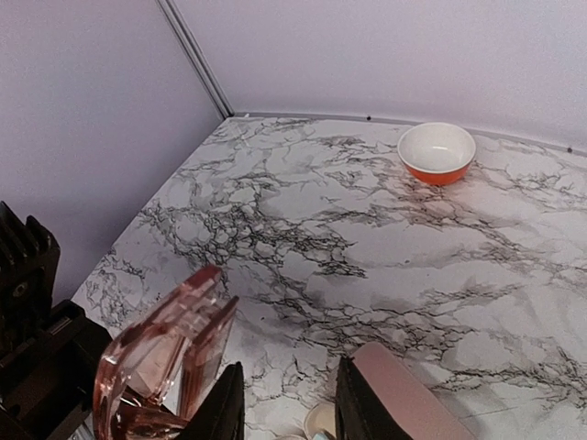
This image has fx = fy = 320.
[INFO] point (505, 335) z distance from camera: 271mm
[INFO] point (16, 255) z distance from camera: 68mm
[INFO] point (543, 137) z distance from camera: 416mm
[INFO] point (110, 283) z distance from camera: 566mm
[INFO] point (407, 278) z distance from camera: 365mm
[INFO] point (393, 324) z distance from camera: 334mm
